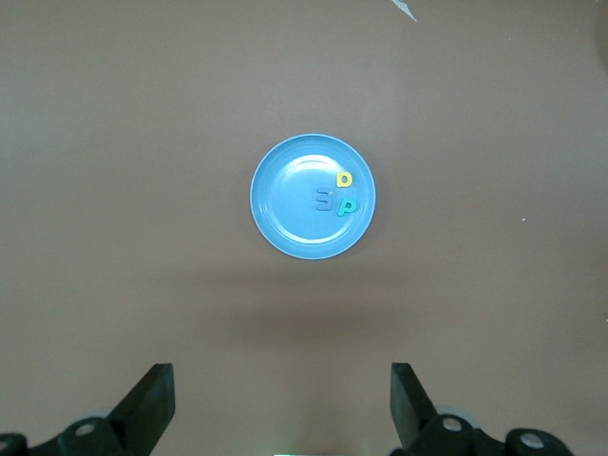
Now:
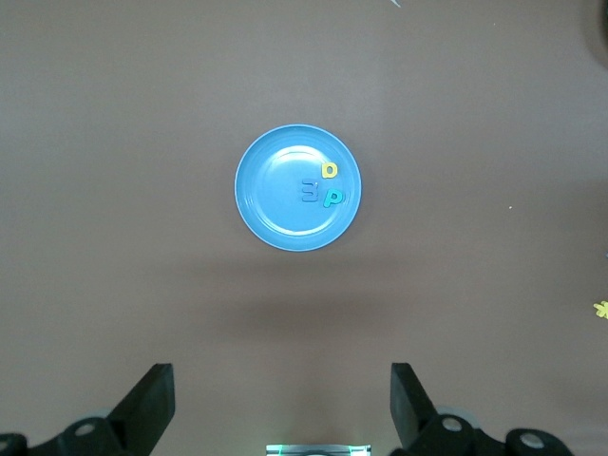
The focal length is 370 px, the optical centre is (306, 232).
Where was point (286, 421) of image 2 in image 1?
[294, 431]
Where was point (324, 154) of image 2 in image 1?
[339, 163]
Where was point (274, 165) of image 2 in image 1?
[289, 174]
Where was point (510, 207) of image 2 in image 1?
[523, 220]
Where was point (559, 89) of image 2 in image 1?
[573, 104]
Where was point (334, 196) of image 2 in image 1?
[348, 205]
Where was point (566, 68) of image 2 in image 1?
[581, 84]
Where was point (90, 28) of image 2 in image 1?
[114, 37]
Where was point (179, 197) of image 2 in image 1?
[194, 203]
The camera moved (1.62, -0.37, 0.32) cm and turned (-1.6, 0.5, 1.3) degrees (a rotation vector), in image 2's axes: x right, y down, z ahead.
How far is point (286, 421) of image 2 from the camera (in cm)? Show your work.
In image 1: (294, 431)
Lens distortion: small
Corrected for the turn = (294, 431) rotated by (1.6, -0.5, -1.3) degrees = (295, 418)
Parallax in x = 295 - 286 = 9 px, too small to triangulate
Estimated depth ≈ 66.2 cm
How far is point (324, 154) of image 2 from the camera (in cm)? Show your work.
In image 1: (339, 163)
Lens distortion: small
Corrected for the turn = (339, 163) rotated by (1.6, -0.5, -1.3) degrees = (334, 152)
Parallax in x = 334 - 324 = 10 px
Pixels from centre = 334 - 306 = 28 px
Depth = (focal length * move right - pixels from centre * move ahead) / parallax = (370 * 1.62 - 28 * 0.32) / 10 = (599.4 - 8.96) / 10 = 590.44 / 10 = 59.0 cm
